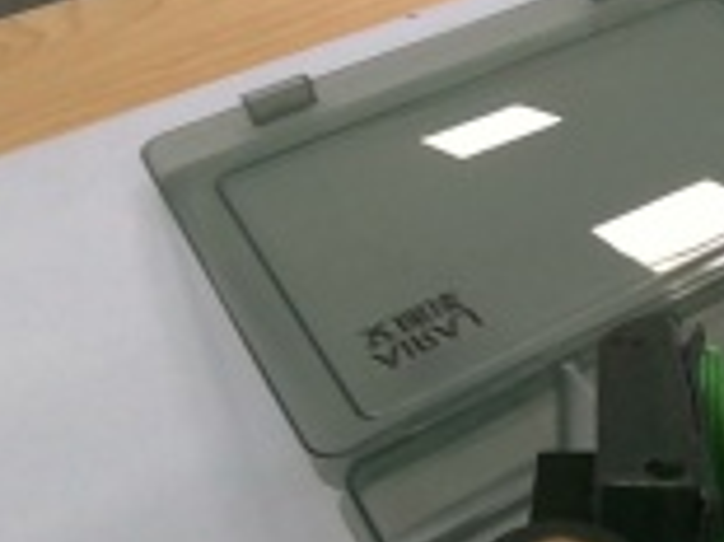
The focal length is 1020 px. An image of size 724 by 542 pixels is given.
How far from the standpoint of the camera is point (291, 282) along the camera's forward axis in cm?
26.1

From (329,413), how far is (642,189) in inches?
4.42

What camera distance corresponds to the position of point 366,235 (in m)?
0.269

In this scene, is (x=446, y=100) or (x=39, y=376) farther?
(x=446, y=100)

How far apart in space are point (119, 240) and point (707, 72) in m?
0.176

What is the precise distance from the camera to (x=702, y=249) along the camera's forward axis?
0.257 m

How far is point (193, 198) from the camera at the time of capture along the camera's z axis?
28.5 cm

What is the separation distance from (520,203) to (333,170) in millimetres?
52

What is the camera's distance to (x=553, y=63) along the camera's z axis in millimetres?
313

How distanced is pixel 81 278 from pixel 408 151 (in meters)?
0.092

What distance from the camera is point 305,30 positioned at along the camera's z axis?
379mm

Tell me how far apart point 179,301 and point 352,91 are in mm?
81

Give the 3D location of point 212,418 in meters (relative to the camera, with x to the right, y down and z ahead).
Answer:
(-0.034, 0.035, 0.253)

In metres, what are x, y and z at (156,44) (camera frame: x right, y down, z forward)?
(-0.067, -0.078, 0.384)

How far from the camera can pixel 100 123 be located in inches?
12.80

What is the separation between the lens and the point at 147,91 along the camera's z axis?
14.43 inches

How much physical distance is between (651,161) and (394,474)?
0.129 m

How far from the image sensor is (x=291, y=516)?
0.763 ft

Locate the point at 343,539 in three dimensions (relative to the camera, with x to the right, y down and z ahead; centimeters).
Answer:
(-0.3, 5.9, 22.7)
